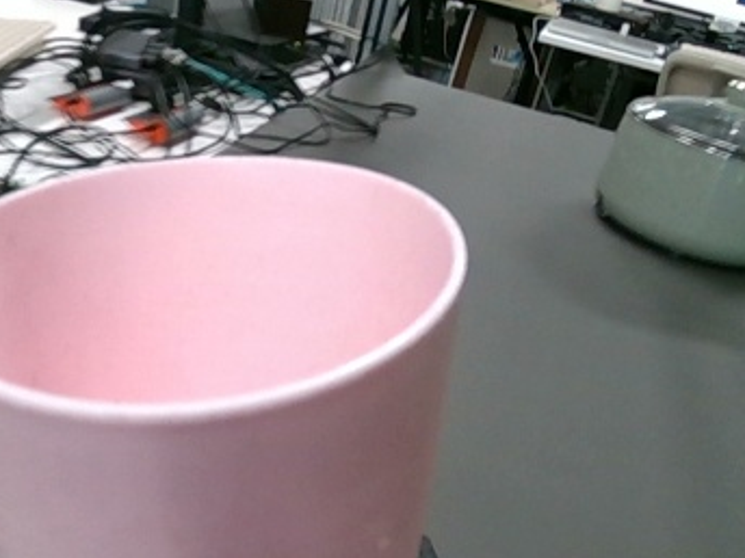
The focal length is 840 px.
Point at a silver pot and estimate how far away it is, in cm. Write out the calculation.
Position in the image: (717, 182)
Endpoints: (692, 257), (742, 109)
Apparent span = √((742 − 692)² + (257 − 109)²) = 156 px
Actual span ≈ 18.3 cm
Distance from the camera = focal length × actual span / apparent span = 840 × 18.3 / 156 = 98.5 cm
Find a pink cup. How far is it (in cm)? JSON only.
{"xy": [187, 355], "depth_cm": 14.1}
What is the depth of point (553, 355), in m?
0.722
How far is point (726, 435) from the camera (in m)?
0.659
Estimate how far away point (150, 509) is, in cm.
7.9
